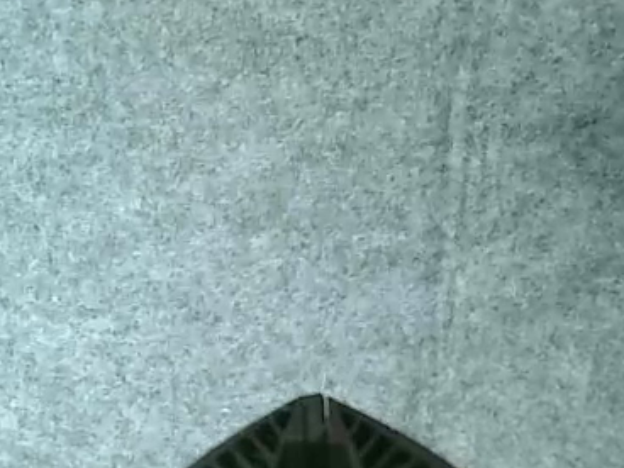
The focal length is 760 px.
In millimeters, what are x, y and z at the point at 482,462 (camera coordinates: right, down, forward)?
(54, 73, 238)

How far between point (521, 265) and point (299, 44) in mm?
101

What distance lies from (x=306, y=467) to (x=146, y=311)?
167 millimetres

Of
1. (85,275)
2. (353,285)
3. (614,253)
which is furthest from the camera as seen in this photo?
(85,275)

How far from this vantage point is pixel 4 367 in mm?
289

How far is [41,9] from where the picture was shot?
0.922ft

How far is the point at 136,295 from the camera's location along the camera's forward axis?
0.27m

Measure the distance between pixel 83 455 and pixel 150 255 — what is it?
78mm

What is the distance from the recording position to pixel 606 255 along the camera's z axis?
227 mm

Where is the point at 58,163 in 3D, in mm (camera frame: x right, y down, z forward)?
(-89, -24, 281)

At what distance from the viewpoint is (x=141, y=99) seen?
0.27 m

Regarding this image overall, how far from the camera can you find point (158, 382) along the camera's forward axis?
0.889ft

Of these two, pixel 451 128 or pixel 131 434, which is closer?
pixel 451 128

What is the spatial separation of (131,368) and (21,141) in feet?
0.29

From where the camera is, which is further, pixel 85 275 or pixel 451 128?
pixel 85 275

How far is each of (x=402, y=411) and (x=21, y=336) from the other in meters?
0.14

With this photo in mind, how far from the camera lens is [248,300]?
10.26 inches

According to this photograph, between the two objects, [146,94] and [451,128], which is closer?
[451,128]

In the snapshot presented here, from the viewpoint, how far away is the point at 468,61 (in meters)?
0.24

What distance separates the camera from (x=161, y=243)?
0.885 ft

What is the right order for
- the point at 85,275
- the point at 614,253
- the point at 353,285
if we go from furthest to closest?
the point at 85,275 → the point at 353,285 → the point at 614,253

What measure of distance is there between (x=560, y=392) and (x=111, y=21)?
0.19m

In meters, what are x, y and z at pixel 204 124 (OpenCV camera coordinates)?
(-0.036, -0.037, 0.264)
